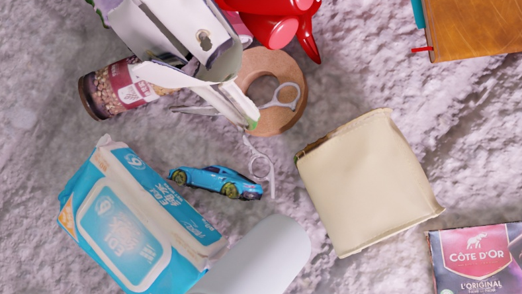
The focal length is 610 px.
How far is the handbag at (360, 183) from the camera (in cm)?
59.5
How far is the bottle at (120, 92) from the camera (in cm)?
68.4
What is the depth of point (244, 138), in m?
0.63
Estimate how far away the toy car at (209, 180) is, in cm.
65.3
